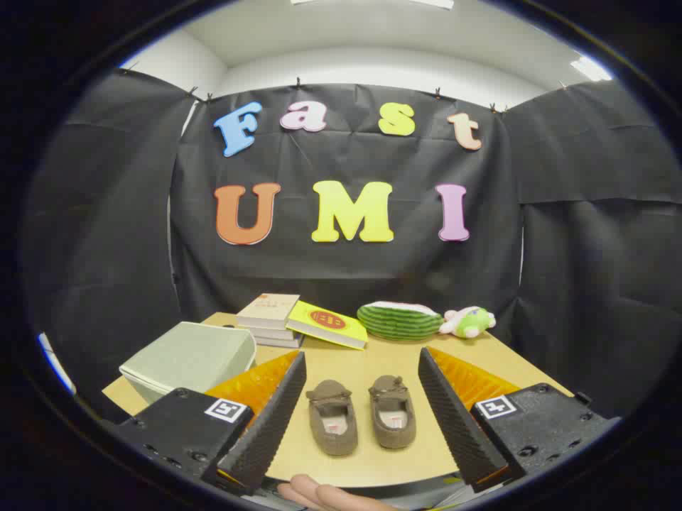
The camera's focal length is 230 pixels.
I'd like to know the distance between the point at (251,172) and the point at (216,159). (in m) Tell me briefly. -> Roughly 0.265 meters in a straight line.
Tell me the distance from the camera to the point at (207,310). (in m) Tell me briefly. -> Depth: 1.070 meters.
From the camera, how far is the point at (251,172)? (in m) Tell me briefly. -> 1.046 meters or so.
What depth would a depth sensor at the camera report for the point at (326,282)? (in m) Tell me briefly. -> 1.065 meters.
